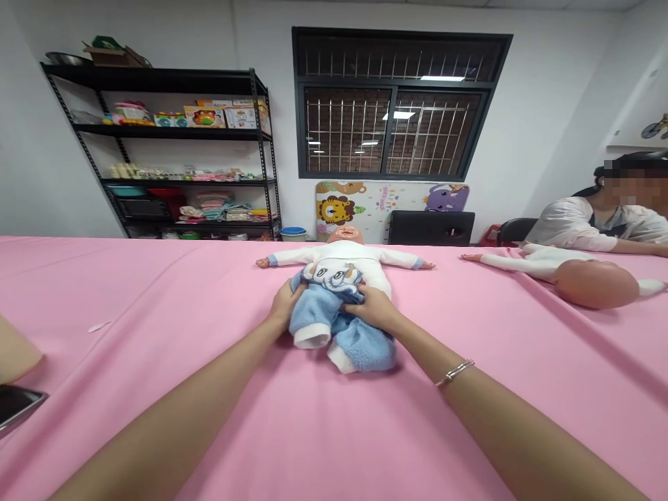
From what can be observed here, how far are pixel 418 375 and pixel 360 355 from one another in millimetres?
96

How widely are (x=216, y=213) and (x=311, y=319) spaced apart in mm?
2364

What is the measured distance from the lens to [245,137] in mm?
1866

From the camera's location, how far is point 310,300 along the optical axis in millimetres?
321

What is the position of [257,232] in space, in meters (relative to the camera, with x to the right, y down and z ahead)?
(-0.769, -0.244, 2.242)

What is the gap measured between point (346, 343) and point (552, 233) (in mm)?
1196

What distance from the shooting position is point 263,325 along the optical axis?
315 mm

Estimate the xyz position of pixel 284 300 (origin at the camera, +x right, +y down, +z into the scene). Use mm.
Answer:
(-81, 108, 363)

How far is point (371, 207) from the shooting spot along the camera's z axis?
2.293 metres

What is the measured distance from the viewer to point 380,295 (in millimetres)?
337

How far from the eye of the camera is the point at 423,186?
90.35 inches

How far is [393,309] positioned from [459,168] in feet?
8.656

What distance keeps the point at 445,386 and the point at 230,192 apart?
2548mm

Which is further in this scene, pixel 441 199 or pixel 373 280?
pixel 441 199

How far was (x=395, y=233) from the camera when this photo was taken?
235.1 cm

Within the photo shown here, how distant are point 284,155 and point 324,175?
42.7cm

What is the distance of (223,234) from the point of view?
93.05 inches

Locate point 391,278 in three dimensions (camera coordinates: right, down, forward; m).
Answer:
(0.149, 0.095, 0.570)

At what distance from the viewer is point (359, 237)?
65.4 cm
